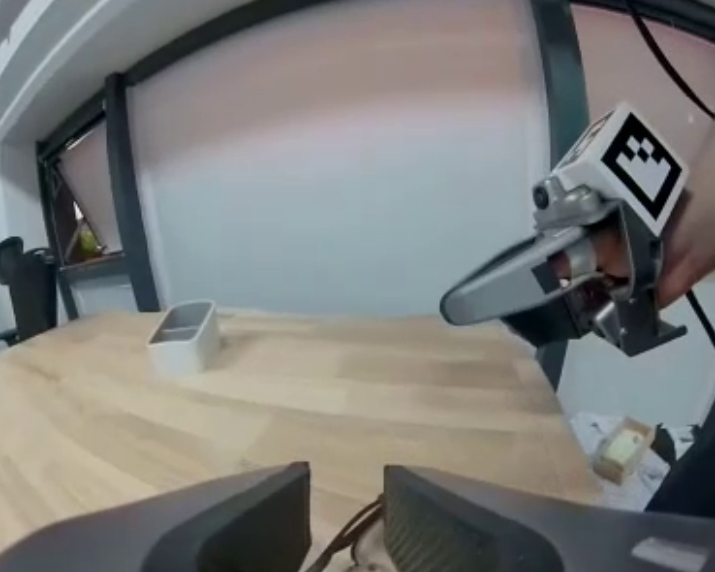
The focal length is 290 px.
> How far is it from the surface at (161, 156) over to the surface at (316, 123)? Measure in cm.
77.0 cm
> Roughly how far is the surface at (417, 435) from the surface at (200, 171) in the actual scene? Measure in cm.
128.8 cm
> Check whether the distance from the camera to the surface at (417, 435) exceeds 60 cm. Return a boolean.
false
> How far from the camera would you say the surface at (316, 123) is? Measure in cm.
96.8 cm
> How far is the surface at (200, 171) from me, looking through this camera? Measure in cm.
112.1 cm
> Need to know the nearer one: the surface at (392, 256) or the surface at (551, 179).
the surface at (551, 179)
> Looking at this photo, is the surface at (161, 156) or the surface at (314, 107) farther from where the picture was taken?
the surface at (161, 156)
